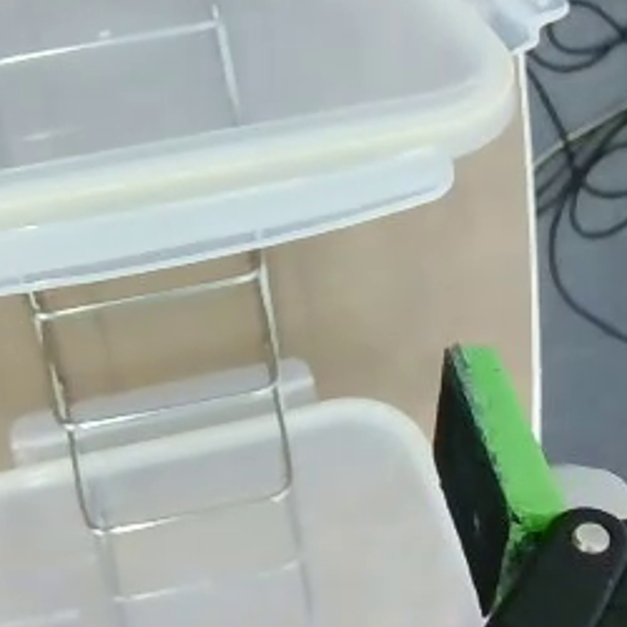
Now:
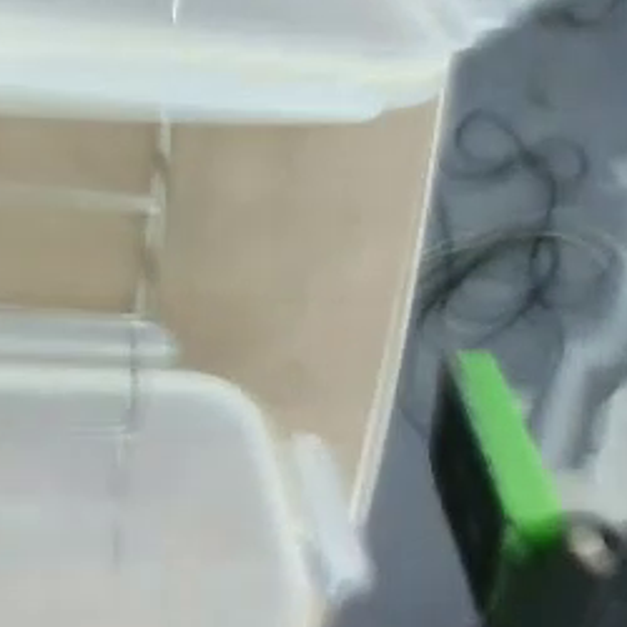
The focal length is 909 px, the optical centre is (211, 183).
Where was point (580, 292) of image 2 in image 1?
out of view
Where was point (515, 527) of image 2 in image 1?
on the gripper
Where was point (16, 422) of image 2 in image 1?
[175, 486]
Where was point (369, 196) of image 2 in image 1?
[473, 185]
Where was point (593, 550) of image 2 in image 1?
on the gripper
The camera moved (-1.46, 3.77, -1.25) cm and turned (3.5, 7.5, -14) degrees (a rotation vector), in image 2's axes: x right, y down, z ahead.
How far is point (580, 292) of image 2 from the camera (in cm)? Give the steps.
Match in image 1: out of view, so can't triangulate
Estimated depth ≈ 169.0 cm
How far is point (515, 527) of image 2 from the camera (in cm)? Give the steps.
Match in image 1: it moves with the camera, so can't triangulate
Estimated depth ≈ 9.4 cm
